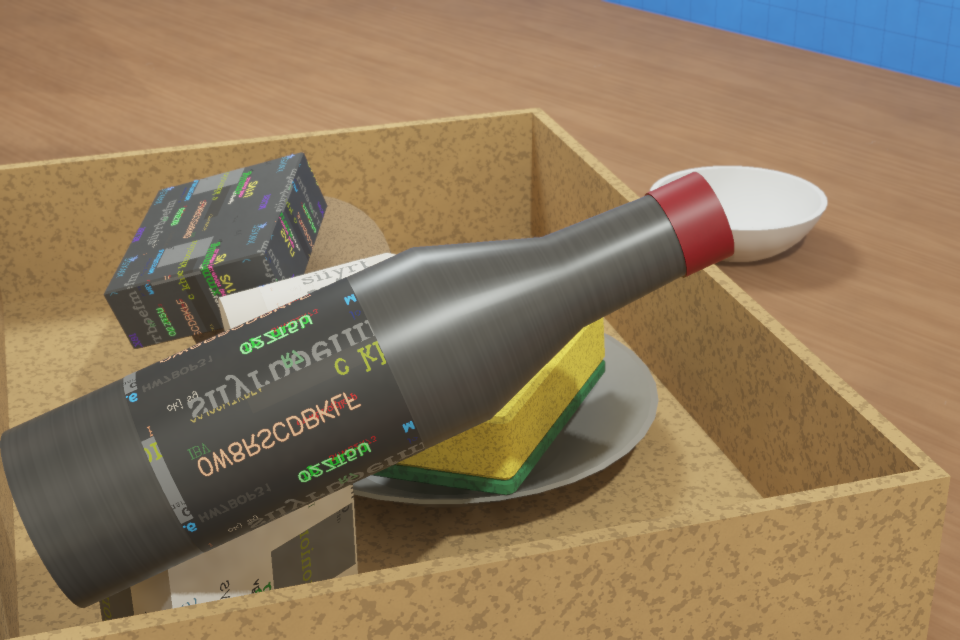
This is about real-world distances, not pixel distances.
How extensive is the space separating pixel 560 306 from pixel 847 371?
28.2 centimetres

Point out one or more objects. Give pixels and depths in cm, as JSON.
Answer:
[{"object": "bottle", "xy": [330, 388], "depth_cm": 44.3}]

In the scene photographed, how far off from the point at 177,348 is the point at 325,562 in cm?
22.3

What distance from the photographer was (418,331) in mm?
447

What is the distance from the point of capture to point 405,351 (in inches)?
17.55

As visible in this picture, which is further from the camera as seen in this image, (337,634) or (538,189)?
(538,189)

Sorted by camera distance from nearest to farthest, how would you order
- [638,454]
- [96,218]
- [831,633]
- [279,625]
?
[279,625] < [831,633] < [638,454] < [96,218]

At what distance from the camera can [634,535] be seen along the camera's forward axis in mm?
450

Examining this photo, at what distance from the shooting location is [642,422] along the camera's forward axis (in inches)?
23.95

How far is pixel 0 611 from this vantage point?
45.5 centimetres

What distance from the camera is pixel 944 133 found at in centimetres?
100.5

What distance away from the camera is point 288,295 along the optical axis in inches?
22.19

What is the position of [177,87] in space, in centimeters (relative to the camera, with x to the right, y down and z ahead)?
(-22.5, -17.3, 111.7)

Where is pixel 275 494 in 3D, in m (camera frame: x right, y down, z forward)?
(-0.061, 0.052, 0.450)

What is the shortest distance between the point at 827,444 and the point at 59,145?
0.64m

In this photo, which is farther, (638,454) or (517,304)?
(638,454)

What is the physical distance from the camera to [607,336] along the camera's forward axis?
677 mm

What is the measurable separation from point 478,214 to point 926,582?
395 millimetres
